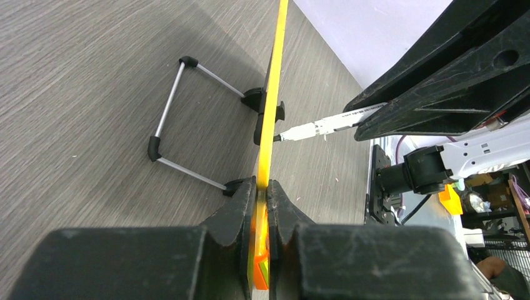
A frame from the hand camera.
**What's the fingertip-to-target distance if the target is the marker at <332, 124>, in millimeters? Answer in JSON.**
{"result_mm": 55}

